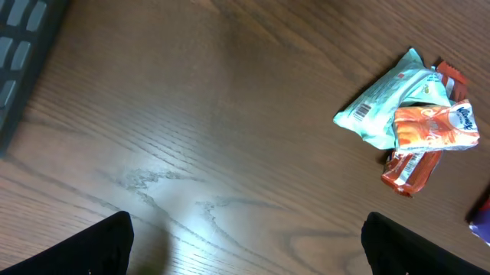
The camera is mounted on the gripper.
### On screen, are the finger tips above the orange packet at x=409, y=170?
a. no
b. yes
a

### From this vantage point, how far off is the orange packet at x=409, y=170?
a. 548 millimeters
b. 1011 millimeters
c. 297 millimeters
c

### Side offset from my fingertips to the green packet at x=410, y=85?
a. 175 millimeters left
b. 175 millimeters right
b

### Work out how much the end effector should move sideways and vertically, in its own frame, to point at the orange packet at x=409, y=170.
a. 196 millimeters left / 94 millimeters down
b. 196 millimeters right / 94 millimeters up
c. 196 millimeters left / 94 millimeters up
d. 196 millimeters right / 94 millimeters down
d

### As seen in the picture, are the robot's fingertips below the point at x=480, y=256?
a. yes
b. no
b

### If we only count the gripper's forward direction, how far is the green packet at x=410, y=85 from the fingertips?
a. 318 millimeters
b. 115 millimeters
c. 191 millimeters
c

